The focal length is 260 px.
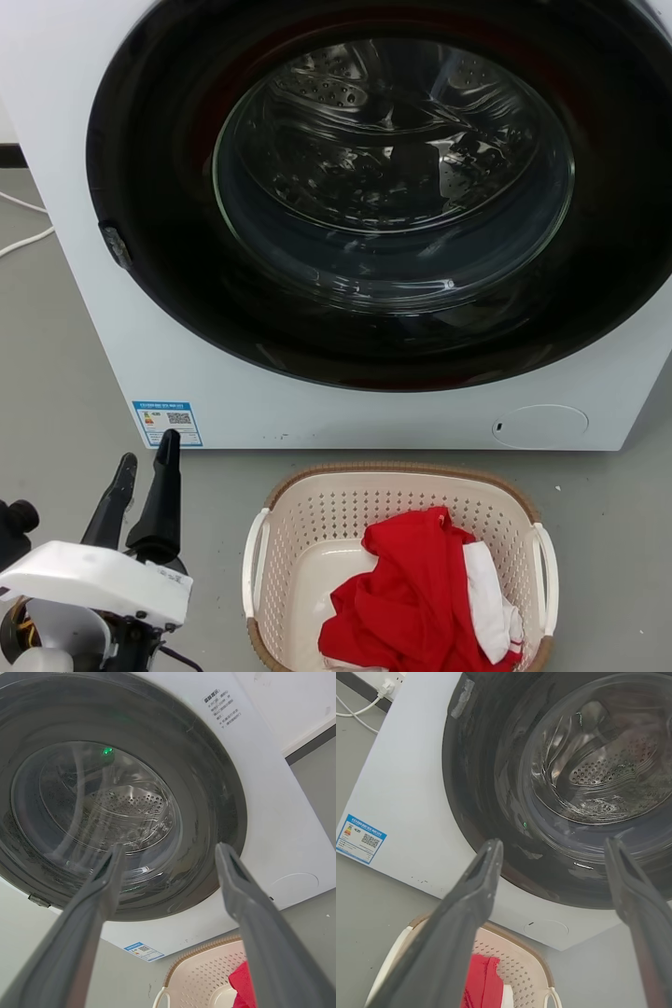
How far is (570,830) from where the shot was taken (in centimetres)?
47.4

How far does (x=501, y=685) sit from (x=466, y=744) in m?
0.085

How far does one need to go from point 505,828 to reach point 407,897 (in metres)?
0.311

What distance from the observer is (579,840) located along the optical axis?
474mm

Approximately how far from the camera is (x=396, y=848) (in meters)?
0.553

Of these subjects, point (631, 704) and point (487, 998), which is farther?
point (487, 998)

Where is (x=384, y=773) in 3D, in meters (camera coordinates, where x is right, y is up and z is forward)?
(-0.183, 0.104, 0.444)

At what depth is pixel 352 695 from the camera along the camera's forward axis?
39.38 inches

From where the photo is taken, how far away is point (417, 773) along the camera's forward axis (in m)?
0.430

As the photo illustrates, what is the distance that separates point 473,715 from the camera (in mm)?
319

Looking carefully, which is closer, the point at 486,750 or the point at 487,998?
the point at 486,750

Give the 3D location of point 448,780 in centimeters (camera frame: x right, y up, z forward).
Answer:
(-7.5, 8.5, 38.7)

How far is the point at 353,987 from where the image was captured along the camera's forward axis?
477 mm

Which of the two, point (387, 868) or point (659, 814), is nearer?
point (659, 814)

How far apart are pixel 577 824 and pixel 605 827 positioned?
2.20 inches

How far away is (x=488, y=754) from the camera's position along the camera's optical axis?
0.359 metres

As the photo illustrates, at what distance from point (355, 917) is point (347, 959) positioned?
7.7cm

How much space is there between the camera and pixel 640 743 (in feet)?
1.209

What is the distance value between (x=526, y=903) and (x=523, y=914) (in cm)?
4.3

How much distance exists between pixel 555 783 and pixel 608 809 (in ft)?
0.370

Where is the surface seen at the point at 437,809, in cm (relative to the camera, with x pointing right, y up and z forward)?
(-10.8, 5.2, 46.9)
